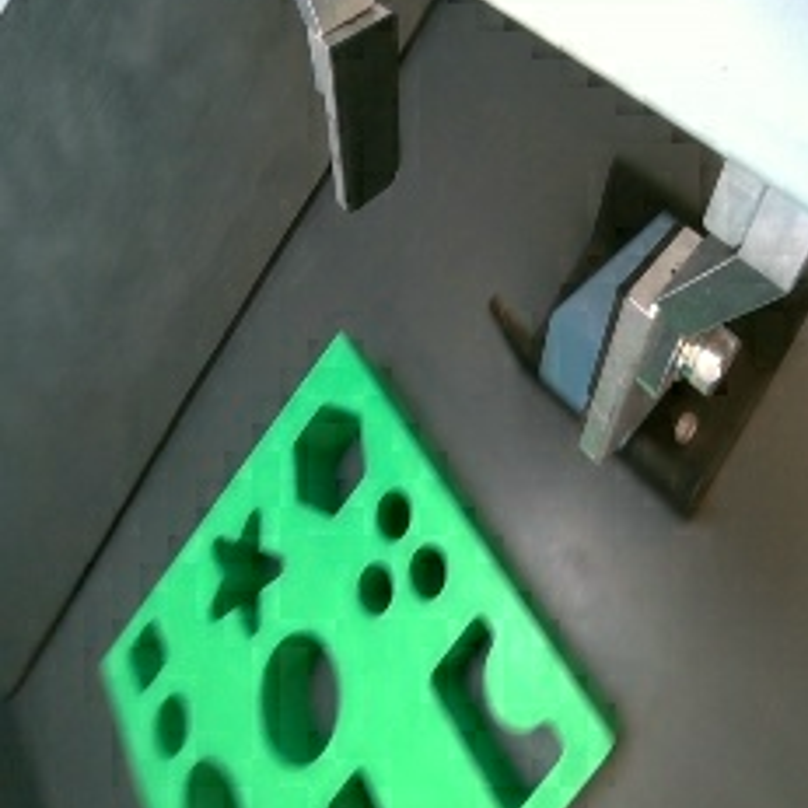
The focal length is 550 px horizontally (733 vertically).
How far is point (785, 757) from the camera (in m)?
0.259
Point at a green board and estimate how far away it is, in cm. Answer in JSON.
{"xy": [337, 652], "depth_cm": 29.9}
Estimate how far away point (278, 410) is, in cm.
41.1
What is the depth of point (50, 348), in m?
0.405
